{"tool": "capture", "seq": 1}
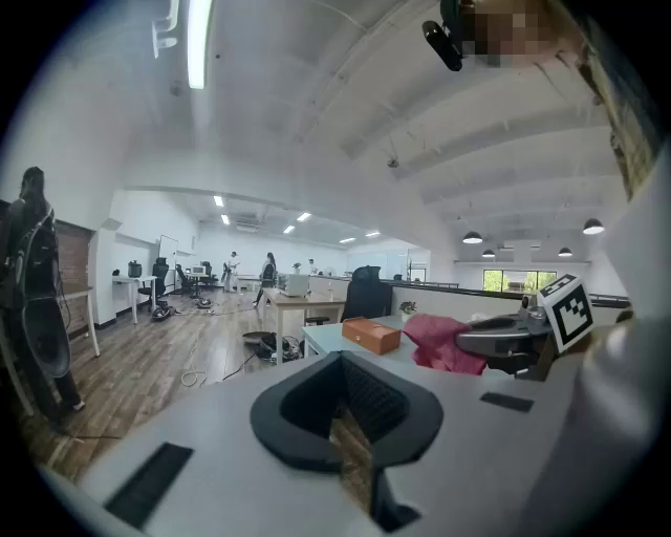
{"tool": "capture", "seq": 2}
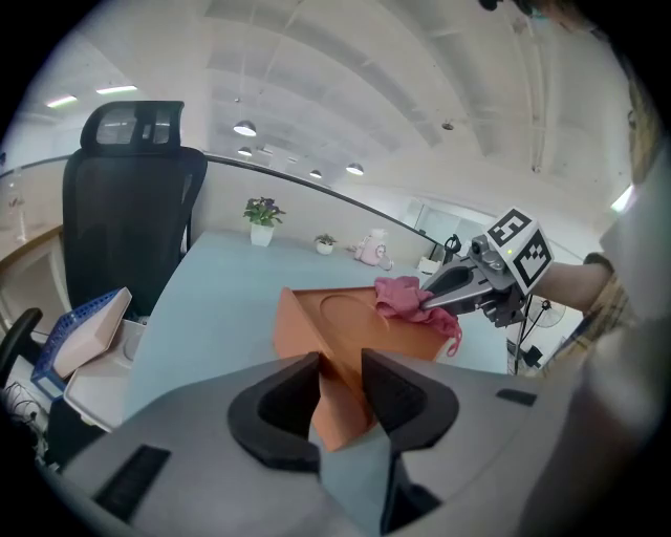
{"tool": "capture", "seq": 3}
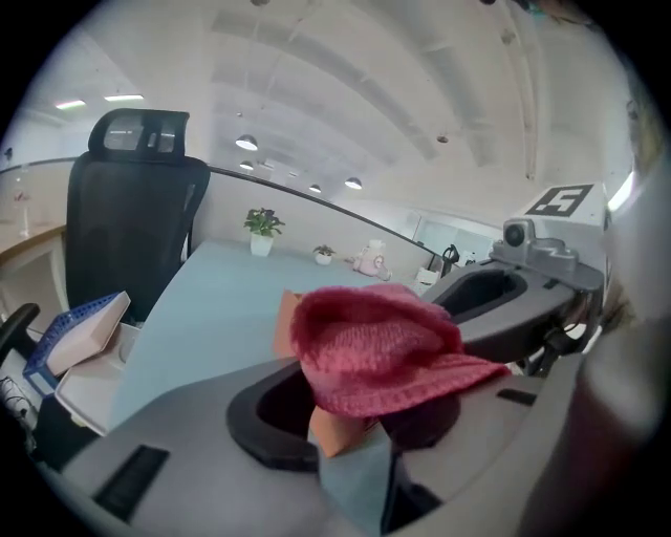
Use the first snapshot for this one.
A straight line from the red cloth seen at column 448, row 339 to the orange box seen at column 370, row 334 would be 0.5 metres long.
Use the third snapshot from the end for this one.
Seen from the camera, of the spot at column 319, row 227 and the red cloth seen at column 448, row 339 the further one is the spot at column 319, row 227.
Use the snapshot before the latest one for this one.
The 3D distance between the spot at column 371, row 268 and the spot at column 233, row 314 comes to 0.6 metres.
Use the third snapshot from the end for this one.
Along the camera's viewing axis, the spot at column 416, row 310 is 1.1 metres out.
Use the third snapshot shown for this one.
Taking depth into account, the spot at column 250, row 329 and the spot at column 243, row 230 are 0.5 metres apart.
